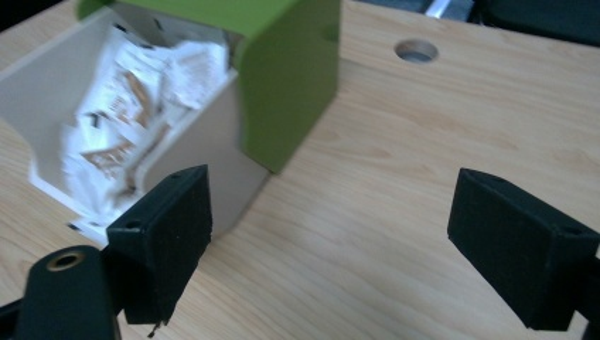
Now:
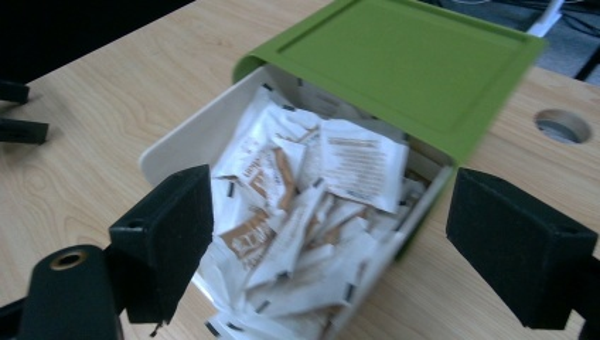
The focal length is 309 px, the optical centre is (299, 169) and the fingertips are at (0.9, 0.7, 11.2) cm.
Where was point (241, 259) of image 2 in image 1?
[102, 170]
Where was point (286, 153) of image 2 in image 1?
[140, 79]
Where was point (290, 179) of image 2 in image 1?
[146, 99]
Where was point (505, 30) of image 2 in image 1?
out of view
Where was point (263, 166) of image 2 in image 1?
[122, 94]
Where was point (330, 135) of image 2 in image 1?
[178, 57]
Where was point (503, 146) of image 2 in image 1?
[367, 72]
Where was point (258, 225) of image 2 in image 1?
[127, 149]
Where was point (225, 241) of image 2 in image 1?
[85, 157]
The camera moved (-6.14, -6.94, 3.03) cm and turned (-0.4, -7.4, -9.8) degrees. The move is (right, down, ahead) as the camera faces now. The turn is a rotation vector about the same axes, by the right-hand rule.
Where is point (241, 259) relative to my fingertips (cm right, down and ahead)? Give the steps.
Match in image 1: (102, 170)
Lens distortion: small
With the camera's turn undone = (102, 170) rotated by (0.4, 7.4, 9.8) degrees = (157, 140)
Disparity in y = 140 − 259 = -119 px
Pixels from centre = 140 − 169 = -29 px
Depth = (focal length × move down − pixels from centre × move ahead) / disparity = (309 × (-6.94) − (-29) × 3.03) / (-119) = (-2144.46 − (-87.87)) / (-119) = -2056.59 / (-119) = 17.3 cm
Right of the camera = (x − centre x) × depth / focal length = (241 − 299) × 17.3 / 309 = -3.2 cm
Down from the camera = (y − centre y) × depth / focal length = (259 − 169) × 17.3 / 309 = 5.0 cm
Offset = (right, down, depth) − fingertips = (-3.2, 5.0, 17.3) − (0.9, 0.7, 11.2) = (-4.1, 4.3, 6.1) cm
Between the fingers? no
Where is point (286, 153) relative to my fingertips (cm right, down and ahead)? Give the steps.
Match in image 1: (140, 79)
Lens distortion: small
With the camera's turn undone = (140, 79) rotated by (0.4, 7.4, 9.8) degrees = (204, 60)
Disparity in y = 60 − 153 = -93 px
Pixels from centre = 60 − 169 = -109 px
Depth = (focal length × move down − pixels from centre × move ahead) / disparity = (309 × (-6.94) − (-109) × 3.03) / (-93) = (-2144.46 − (-330.27)) / (-93) = -1814.19 / (-93) = 19.5 cm
Right of the camera = (x − centre x) × depth / focal length = (286 − 299) × 19.5 / 309 = -0.8 cm
Down from the camera = (y − centre y) × depth / focal length = (153 − 169) × 19.5 / 309 = -1.0 cm
Offset = (right, down, depth) − fingertips = (-0.8, -1.0, 19.5) − (0.9, 0.7, 11.2) = (-1.7, -1.7, 8.3) cm
Between the fingers? no
